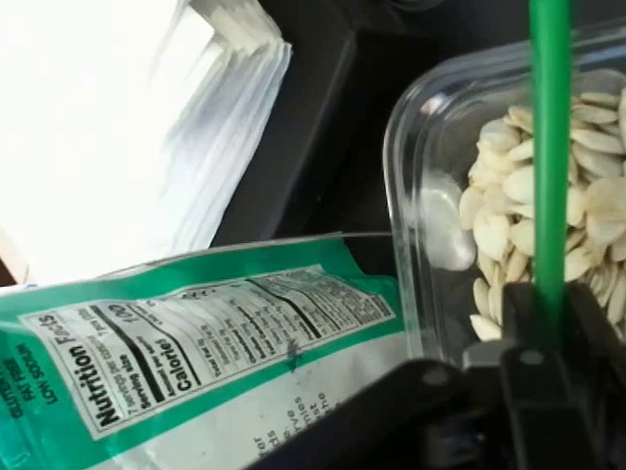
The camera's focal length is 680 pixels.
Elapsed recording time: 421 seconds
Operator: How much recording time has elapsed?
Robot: The elapsed recording time is 421 seconds.
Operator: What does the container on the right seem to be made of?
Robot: It seems to be made of clear plastic.
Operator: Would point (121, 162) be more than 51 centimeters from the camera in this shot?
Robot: no
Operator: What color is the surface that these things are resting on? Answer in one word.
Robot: Black
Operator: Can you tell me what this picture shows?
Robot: A gripper is next to a clear container of pale seeds with a green stick-like object over it, beside a green and white food package and a stack of white sheets.
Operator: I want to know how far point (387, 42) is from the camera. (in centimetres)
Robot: roughly 25.8 centimeters
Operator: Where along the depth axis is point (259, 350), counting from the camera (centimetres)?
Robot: roughly 23.5 centimeters
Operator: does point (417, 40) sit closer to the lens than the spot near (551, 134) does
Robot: no
